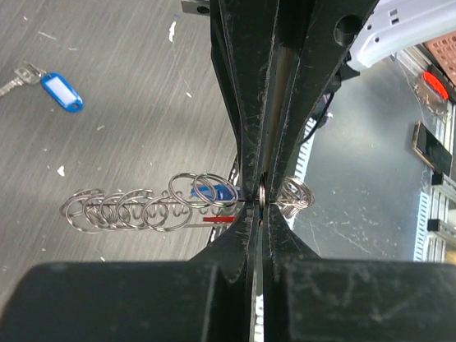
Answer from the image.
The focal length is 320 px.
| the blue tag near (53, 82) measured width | 0.9 in. |
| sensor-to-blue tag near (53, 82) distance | 13.8 in. |
